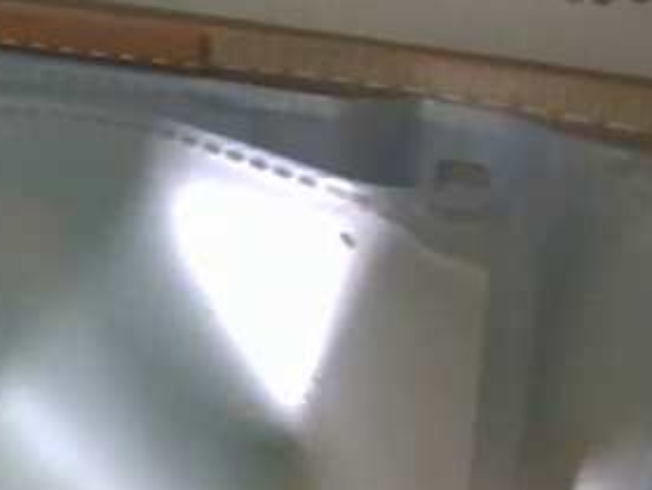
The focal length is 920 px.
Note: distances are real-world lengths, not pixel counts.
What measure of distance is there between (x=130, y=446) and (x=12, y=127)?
3.3cm

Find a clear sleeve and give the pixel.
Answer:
[144, 470]

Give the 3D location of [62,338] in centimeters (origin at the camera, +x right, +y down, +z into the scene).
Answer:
(-2.6, 0.9, 8.9)

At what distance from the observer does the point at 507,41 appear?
72mm

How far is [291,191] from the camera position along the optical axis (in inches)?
2.98

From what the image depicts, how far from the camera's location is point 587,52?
70mm

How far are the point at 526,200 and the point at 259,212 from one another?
0.83 inches

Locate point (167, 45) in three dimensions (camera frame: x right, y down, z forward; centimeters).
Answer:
(-1.4, -1.7, 8.0)

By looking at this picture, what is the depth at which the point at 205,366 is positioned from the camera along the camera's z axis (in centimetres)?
8.3

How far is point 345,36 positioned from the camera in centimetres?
7.6

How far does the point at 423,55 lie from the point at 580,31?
0.037 feet

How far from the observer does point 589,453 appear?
0.243 feet

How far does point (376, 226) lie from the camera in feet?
0.243

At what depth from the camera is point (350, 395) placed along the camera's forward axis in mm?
79
